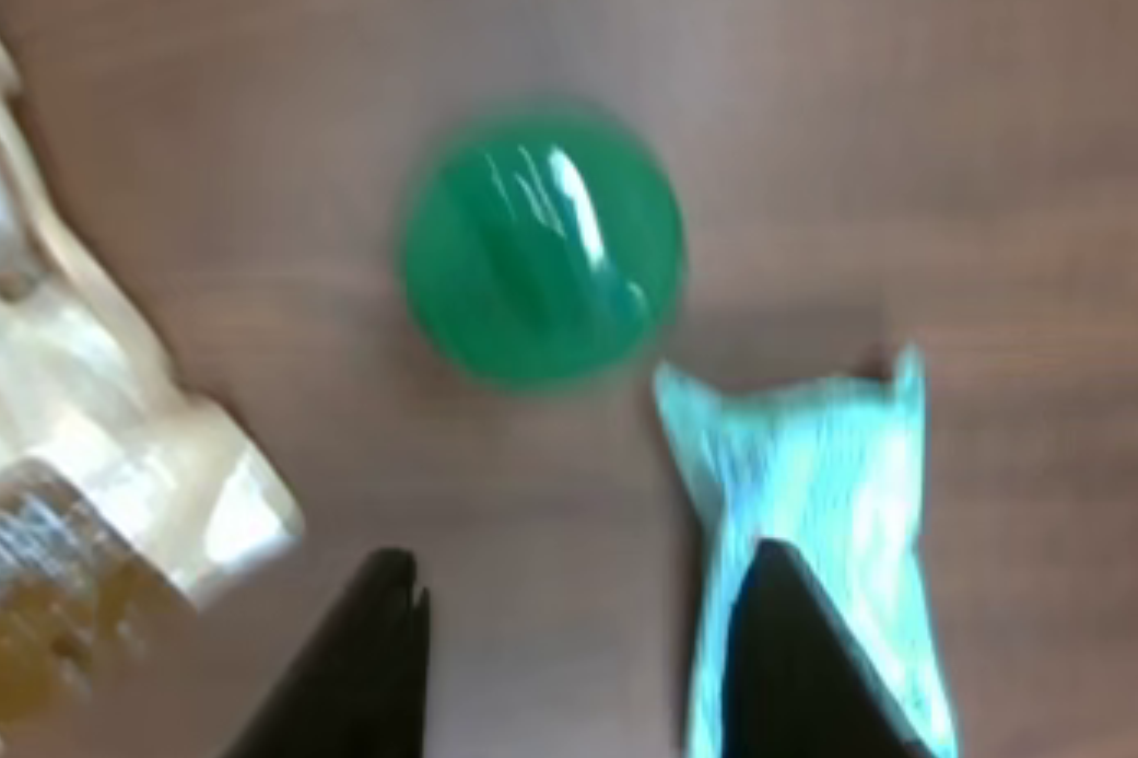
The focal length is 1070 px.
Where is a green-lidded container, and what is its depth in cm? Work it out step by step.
Position in the image: (546, 237)
Opposite edges: (409, 290), (673, 201)
Apparent size = sqrt((673 - 409)^2 + (290 - 201)^2) = 279 px
Physical size: about 6.2 cm
Depth = focal length * physical size / apparent size = 1070 * 6.2 / 279 = 23.8 cm
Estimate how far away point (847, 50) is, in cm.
32.2
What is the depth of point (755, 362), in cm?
32.2
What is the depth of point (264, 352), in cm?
32.3
